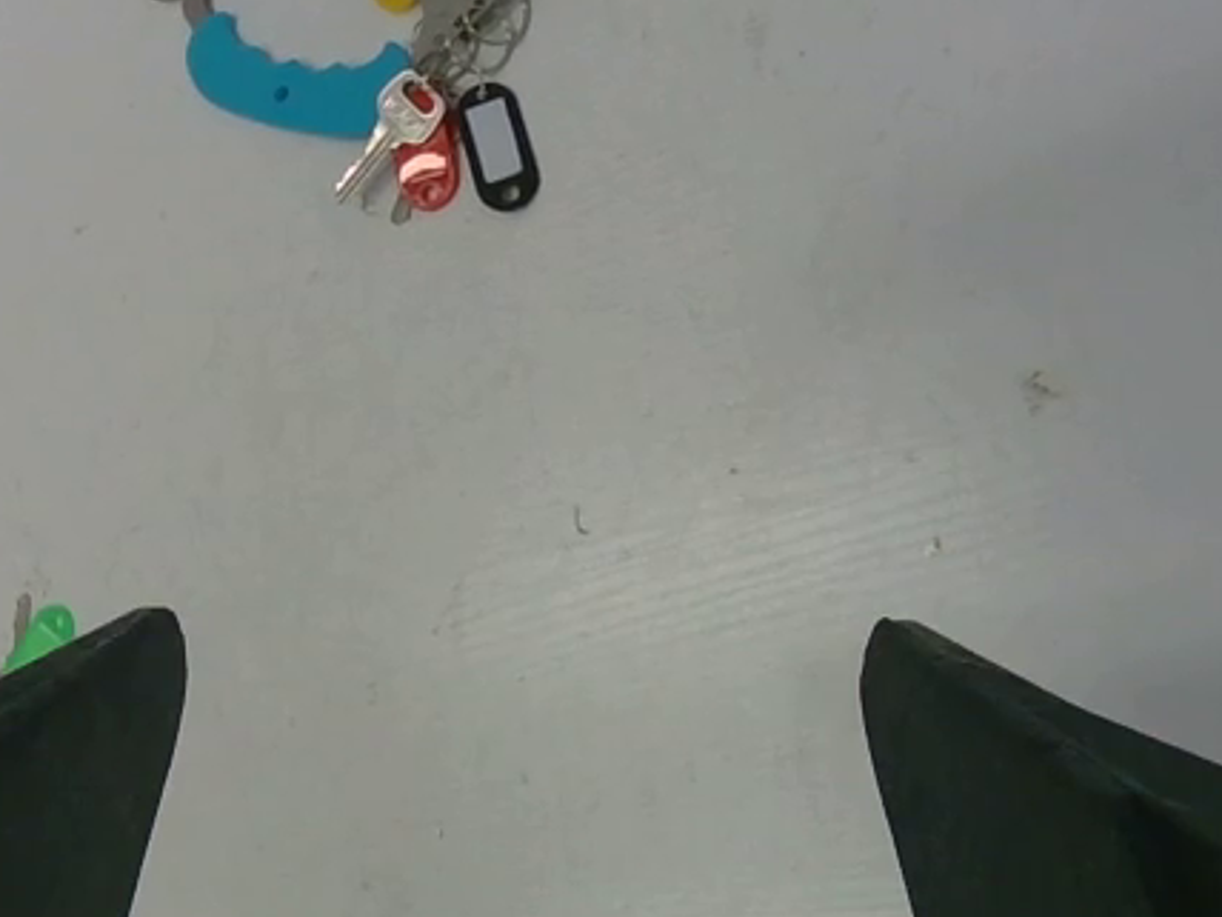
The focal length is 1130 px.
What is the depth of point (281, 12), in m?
0.439
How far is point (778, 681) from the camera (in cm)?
33.7
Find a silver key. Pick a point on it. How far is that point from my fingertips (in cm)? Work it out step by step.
Where the fingertips would meet: pixel (522, 635), depth ≈ 14.9 cm
Silver key: pixel (409, 124), depth ≈ 40.1 cm
Forward = object depth - fingertip depth = 40.1 - 14.9 = 25.2 cm
Right of the fingertips ≈ -4.5 cm
Down from the fingertips ≈ -15.0 cm
Straight-line distance = √(forward² + right² + down²) = √(25.2² + (-4.5)² + (-15.0)²) = 29.7 cm
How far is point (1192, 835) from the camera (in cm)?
7.5
